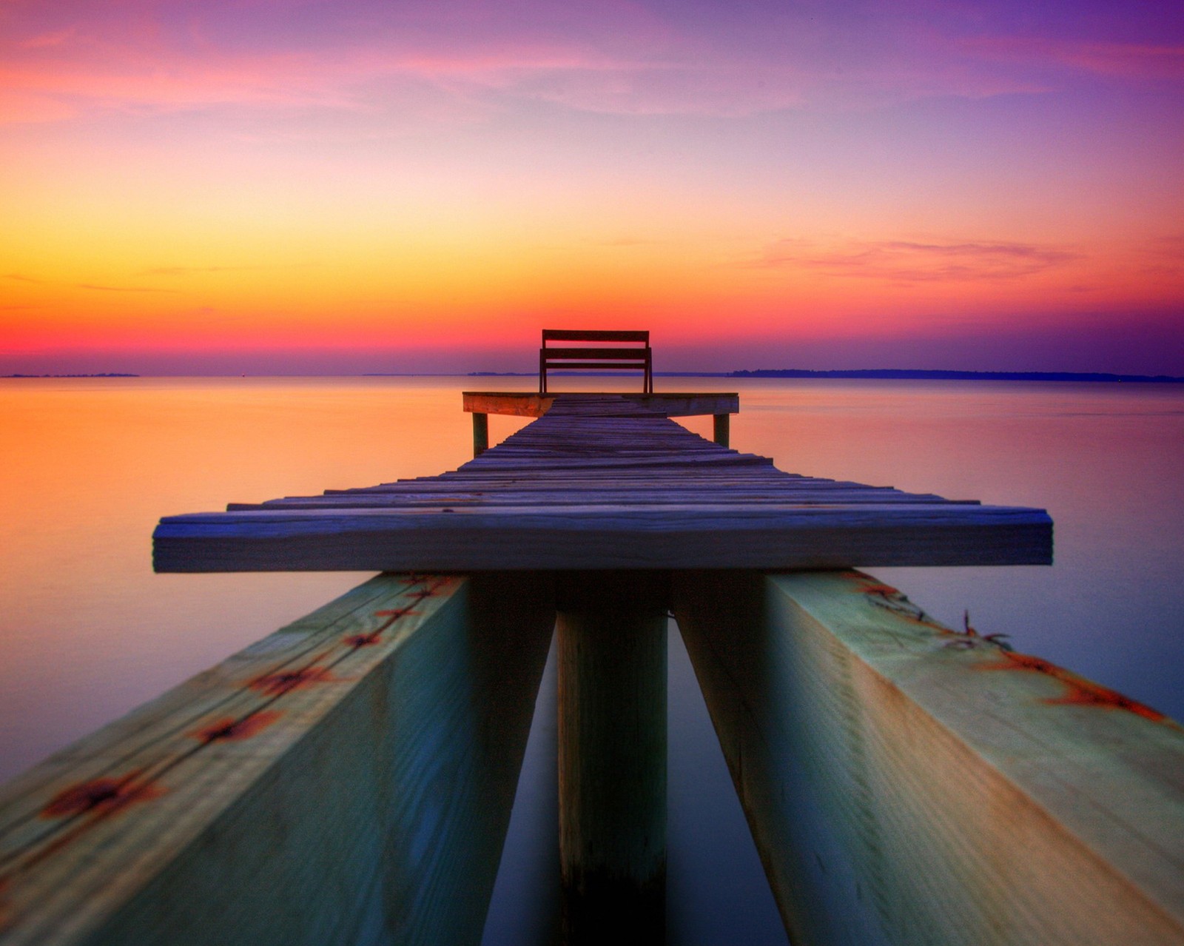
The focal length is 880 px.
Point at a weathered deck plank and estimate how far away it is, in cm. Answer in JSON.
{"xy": [609, 509], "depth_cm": 94.7}
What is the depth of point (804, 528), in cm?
85.8
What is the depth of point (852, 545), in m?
0.855
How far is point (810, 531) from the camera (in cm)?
85.8
